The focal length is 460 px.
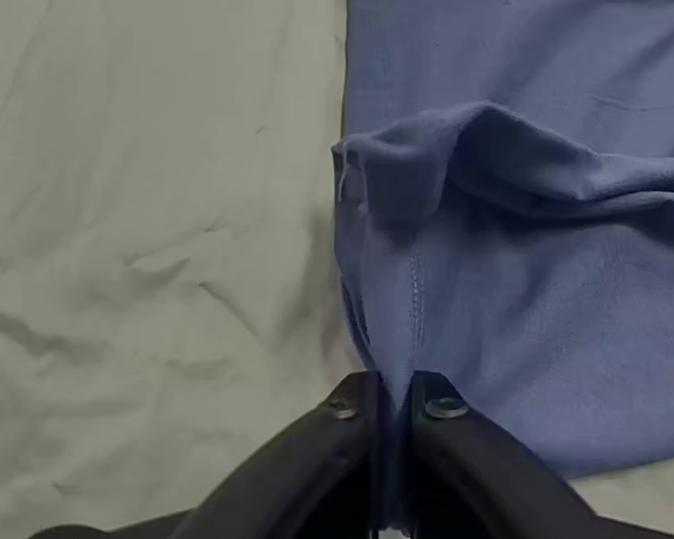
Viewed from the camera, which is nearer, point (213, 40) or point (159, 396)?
point (159, 396)

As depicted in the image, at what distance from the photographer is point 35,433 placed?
0.451ft

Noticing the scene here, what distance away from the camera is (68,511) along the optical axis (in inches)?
4.98

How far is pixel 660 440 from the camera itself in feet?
0.427

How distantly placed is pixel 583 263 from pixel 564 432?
6.7cm

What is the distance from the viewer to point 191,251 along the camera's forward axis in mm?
167

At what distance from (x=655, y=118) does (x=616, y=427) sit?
6.34 inches

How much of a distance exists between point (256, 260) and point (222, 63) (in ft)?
0.388

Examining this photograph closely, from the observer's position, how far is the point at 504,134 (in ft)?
0.536

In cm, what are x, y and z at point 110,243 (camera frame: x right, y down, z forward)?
(-9.2, -0.7, 17.1)

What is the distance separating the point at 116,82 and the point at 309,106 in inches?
4.43

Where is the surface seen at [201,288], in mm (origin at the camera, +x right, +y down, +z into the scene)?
(-49, 8, 162)

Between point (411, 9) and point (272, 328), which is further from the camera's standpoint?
point (411, 9)

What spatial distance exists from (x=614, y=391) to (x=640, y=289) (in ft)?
0.149

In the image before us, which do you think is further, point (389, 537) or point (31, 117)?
point (31, 117)

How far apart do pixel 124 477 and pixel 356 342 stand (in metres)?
0.091

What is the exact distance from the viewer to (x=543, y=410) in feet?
0.466

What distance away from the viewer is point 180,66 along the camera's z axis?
21.7 centimetres

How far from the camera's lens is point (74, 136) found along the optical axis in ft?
0.653

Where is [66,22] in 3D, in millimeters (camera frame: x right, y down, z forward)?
(-197, -160, 252)

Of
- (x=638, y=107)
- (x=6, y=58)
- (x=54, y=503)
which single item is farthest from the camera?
(x=6, y=58)

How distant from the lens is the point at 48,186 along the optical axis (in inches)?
7.32

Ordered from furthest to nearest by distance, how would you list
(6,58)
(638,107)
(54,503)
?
(6,58) > (638,107) > (54,503)
